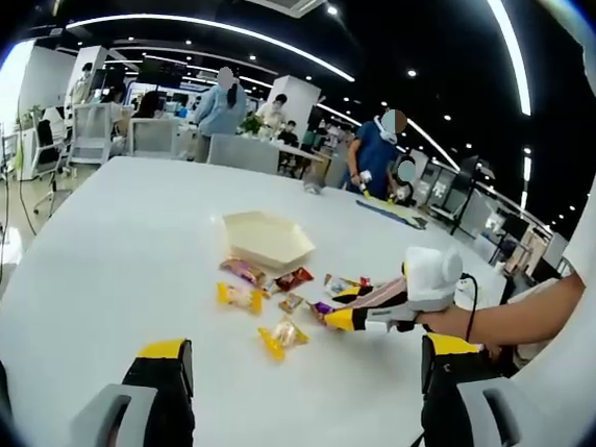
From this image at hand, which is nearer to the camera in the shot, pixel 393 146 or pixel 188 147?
pixel 393 146

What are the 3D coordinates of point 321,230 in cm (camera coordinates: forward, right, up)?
(68.9, 7.3, -2.3)

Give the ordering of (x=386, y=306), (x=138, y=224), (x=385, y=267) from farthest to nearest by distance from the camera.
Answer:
(x=385, y=267) → (x=138, y=224) → (x=386, y=306)

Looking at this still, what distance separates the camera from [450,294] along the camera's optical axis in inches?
8.26

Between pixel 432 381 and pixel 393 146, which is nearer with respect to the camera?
pixel 432 381

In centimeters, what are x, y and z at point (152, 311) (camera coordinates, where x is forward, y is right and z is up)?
(23.7, -20.1, -11.6)

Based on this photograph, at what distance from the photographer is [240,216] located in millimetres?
524

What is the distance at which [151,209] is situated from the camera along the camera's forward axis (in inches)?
18.33

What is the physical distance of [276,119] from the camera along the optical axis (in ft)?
12.768

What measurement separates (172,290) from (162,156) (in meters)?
1.713

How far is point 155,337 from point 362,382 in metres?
0.282

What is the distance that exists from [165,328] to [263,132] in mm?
3295

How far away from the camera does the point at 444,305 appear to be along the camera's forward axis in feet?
0.701

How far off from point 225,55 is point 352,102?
3700 millimetres

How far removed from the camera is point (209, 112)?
2021mm

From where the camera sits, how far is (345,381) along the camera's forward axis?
236mm

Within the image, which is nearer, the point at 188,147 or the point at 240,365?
the point at 240,365

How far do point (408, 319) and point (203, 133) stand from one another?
8.188 ft

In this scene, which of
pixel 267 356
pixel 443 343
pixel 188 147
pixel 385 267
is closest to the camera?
pixel 443 343

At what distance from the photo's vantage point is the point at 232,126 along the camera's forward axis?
2232 mm

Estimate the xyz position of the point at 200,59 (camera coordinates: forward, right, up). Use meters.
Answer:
(4.421, -2.697, 4.576)

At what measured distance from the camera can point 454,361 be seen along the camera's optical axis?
0.063m

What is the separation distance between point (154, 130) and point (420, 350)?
6.661ft
